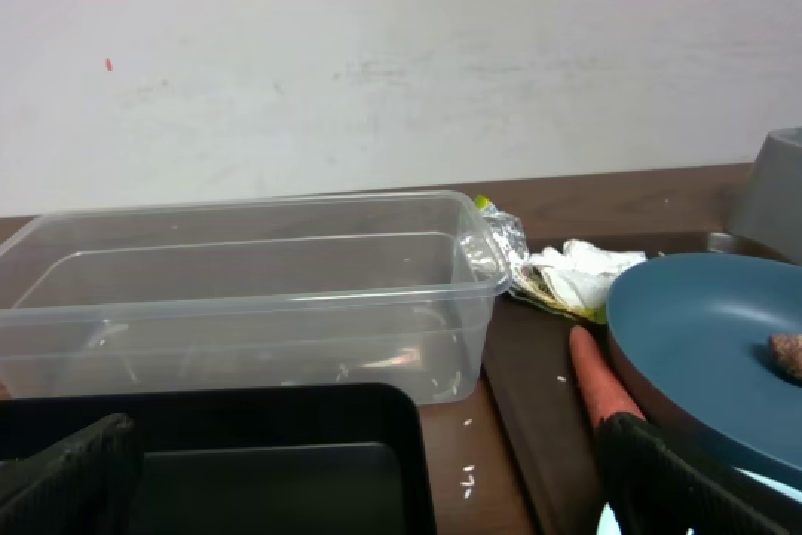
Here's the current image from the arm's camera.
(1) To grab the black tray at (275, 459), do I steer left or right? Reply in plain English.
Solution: Left, that's it.
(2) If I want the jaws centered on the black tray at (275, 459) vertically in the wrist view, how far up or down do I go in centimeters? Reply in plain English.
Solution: Go 14.9 cm down.
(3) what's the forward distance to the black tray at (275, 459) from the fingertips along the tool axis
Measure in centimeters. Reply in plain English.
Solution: Approx. 13.0 cm.
